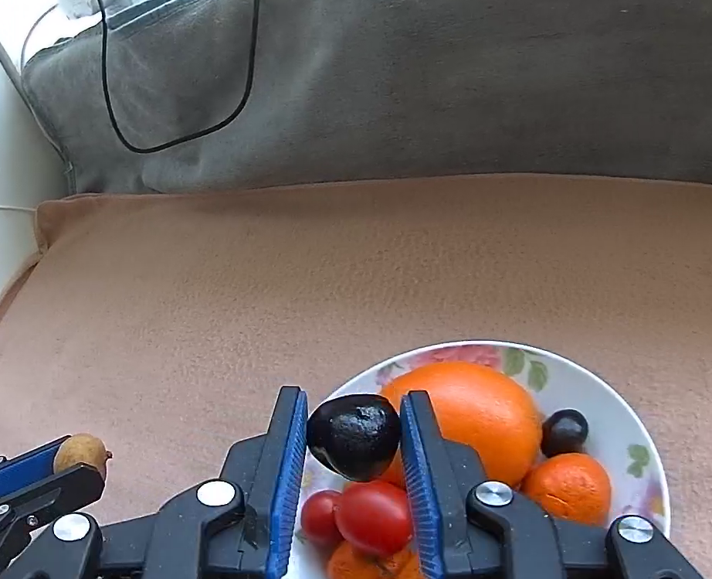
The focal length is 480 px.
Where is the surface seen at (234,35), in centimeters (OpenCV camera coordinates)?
(-8.7, -18.2, 30.1)

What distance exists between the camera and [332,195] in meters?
0.381

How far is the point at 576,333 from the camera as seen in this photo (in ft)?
0.822

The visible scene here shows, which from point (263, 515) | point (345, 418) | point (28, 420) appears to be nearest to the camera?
point (263, 515)

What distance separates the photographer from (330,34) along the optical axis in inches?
10.83

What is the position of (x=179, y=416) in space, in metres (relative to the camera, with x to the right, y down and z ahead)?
(-0.116, 0.084, 0.291)

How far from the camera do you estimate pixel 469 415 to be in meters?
0.175

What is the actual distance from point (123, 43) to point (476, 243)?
31.9 cm

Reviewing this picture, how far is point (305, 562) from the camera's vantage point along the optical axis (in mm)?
191

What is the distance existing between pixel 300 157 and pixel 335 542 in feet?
0.879

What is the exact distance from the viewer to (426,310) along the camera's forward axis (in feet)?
0.964

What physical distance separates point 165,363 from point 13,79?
409mm

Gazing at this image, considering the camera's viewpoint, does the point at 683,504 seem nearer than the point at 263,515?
No

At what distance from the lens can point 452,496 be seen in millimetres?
81

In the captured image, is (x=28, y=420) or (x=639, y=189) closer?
(x=639, y=189)

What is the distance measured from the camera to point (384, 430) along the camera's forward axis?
0.118m

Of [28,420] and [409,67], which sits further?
[28,420]

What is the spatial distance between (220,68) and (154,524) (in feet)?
1.103

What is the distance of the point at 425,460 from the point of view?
94 millimetres

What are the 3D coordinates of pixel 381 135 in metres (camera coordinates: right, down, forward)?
(0.018, -0.107, 0.320)

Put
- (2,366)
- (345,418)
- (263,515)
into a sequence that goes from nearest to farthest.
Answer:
(263,515)
(345,418)
(2,366)

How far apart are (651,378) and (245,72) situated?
0.336m

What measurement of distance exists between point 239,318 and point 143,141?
21.1 cm
